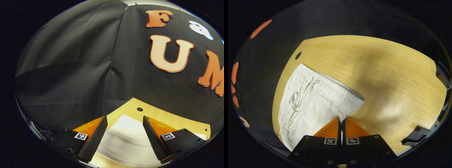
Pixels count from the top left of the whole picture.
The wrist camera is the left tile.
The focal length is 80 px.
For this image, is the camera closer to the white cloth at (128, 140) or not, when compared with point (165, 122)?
yes

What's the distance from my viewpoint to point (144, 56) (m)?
0.53 m

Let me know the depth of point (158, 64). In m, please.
0.47 m

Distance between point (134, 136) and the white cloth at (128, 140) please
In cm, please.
4 cm

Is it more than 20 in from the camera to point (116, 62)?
yes

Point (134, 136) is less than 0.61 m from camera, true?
yes

